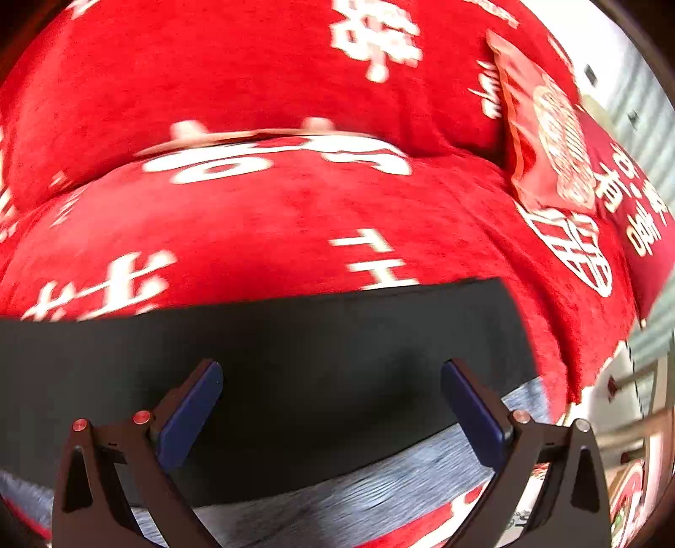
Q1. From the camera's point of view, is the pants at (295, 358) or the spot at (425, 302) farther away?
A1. spot at (425, 302)

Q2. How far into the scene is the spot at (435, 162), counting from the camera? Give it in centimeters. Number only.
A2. 41.0

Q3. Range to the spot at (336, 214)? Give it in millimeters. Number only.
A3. 228

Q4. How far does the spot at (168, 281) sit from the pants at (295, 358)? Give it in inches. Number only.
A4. 4.3

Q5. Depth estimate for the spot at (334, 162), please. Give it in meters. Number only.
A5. 0.302

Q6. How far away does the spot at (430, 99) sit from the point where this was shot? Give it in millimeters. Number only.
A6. 342

